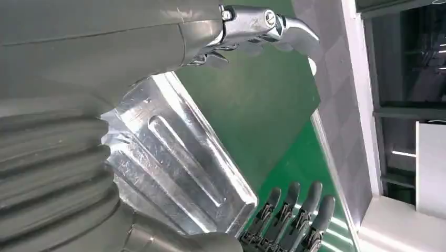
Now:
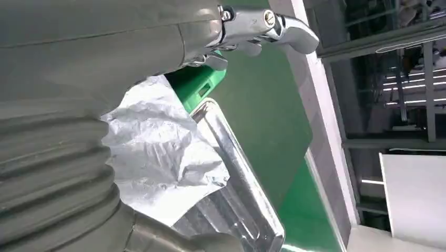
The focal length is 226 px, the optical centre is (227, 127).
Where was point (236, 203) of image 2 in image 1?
[197, 170]
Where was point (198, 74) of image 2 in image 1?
hidden
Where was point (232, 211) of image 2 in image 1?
[191, 178]
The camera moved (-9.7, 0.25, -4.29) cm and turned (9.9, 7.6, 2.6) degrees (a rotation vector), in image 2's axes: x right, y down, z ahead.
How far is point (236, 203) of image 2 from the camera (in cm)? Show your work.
Same point in image 1: (197, 170)
Lens distortion: small
With the camera's turn undone = (197, 170) rotated by (-9.9, -7.6, -2.6) degrees = (166, 216)
Disparity in x = 166 - 236 = -70 px
Pixels from centre = 166 - 227 = -61 px
Depth = (focal length · move right - pixels from centre · move ahead) / disparity = (226 · (-9.7) - (-61) · (-4.29)) / (-70) = (-2192.2 - 261.69) / (-70) = -2453.89 / (-70) = 35.1 cm
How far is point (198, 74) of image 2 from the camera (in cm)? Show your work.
Same point in image 1: hidden, so can't triangulate
Depth by eye ≈ 27.3 cm
